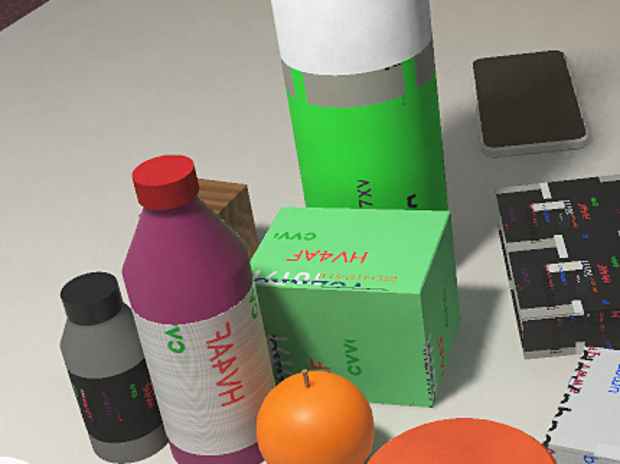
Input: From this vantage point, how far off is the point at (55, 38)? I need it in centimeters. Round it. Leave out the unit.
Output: 122
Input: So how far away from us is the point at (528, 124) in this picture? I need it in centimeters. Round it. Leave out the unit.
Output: 91
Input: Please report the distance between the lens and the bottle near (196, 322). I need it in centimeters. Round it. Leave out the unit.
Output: 59
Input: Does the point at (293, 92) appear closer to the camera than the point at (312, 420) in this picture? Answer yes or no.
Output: No
